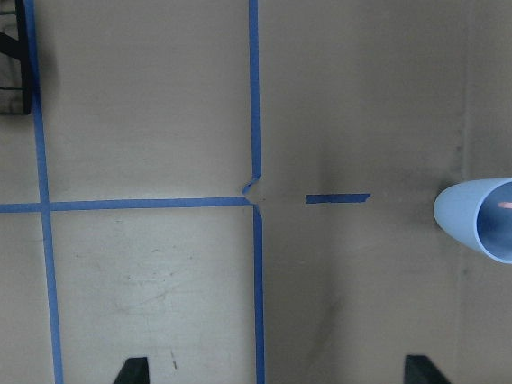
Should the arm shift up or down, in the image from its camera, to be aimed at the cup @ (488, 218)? Up.
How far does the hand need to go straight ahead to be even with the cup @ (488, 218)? About 30.7 centimetres.
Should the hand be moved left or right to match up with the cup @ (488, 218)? Right.
